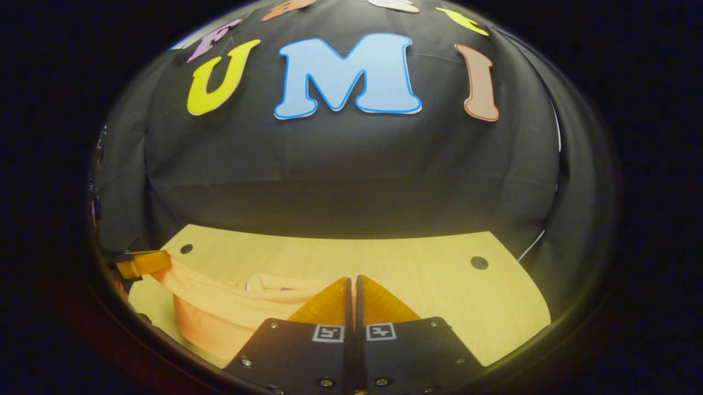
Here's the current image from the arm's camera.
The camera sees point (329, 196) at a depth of 0.425 m.
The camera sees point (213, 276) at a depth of 0.281 m.
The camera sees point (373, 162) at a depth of 0.390 m.
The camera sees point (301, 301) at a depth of 0.263 m.
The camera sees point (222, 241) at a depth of 0.411 m.
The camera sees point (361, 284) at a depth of 0.123 m.
